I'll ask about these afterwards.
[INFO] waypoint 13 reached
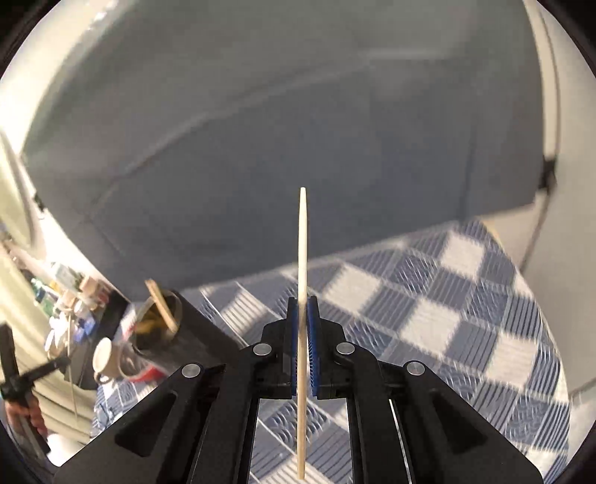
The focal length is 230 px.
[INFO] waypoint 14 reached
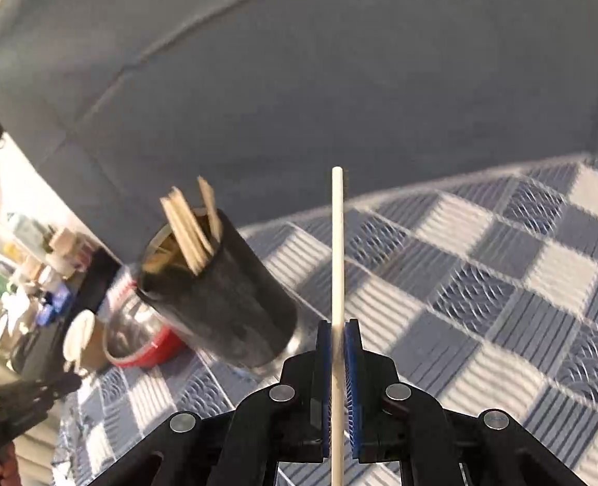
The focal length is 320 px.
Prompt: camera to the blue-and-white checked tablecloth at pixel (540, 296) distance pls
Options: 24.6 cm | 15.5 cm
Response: 24.6 cm

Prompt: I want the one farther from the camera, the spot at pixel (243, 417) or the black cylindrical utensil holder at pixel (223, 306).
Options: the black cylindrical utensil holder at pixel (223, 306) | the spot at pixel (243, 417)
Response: the black cylindrical utensil holder at pixel (223, 306)

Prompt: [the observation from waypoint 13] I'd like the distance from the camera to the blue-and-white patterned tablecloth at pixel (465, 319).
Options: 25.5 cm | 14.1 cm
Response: 25.5 cm

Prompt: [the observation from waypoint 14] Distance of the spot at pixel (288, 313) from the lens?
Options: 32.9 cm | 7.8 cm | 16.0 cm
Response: 32.9 cm

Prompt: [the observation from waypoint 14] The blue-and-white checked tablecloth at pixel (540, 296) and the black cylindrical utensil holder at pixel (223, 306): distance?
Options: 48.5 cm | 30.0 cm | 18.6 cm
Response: 30.0 cm

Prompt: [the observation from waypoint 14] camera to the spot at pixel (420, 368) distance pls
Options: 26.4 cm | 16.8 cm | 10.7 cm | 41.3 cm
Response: 26.4 cm

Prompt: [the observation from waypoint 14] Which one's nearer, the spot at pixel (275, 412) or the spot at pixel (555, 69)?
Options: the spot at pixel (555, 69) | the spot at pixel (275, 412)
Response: the spot at pixel (275, 412)

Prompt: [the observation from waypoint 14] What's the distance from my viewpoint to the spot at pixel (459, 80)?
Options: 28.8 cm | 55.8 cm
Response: 28.8 cm

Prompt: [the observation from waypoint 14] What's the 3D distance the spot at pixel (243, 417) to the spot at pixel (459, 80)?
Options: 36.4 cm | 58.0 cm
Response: 36.4 cm

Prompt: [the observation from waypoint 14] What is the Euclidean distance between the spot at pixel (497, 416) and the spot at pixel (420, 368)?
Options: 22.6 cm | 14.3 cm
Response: 22.6 cm

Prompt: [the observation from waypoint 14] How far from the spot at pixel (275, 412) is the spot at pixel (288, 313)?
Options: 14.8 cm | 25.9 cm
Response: 25.9 cm

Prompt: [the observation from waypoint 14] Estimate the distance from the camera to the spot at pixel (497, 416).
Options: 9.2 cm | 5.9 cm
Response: 5.9 cm

